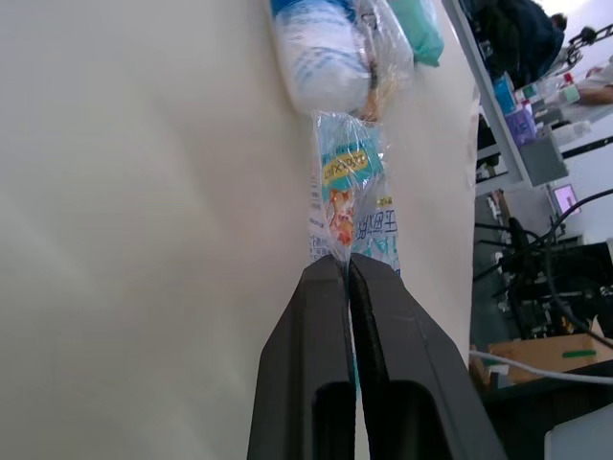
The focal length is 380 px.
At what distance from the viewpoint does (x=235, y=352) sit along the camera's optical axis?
0.342 feet

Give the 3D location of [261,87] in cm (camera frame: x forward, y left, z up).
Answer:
(15.4, 1.8, 5.9)

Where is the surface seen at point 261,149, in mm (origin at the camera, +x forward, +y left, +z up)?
(143, 17, 31)

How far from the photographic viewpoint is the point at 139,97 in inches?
4.19

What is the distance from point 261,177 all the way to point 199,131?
0.028m

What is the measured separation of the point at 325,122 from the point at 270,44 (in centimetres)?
7.4

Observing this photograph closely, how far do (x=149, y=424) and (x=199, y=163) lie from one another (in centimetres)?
7.2

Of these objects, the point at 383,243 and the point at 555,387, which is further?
the point at 555,387

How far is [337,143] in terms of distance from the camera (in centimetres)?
11.6

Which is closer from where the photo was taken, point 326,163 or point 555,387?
point 326,163

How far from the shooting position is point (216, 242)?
112 mm

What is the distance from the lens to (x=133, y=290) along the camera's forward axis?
8.9cm

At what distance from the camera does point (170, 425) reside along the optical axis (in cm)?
8.6

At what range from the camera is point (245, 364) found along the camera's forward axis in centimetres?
10.6

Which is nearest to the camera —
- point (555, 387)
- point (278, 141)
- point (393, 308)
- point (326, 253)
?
point (393, 308)

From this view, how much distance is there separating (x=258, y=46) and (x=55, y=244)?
12.0 centimetres

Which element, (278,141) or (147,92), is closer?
(147,92)

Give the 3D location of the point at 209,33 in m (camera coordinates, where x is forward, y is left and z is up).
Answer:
(0.140, 0.036, 0.074)

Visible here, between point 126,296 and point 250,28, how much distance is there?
127 mm

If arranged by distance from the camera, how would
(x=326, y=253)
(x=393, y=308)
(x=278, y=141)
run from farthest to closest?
(x=278, y=141)
(x=326, y=253)
(x=393, y=308)

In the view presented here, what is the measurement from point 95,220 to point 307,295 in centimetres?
5.3

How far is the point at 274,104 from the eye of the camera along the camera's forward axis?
15.8 centimetres

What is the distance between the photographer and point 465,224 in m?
0.331
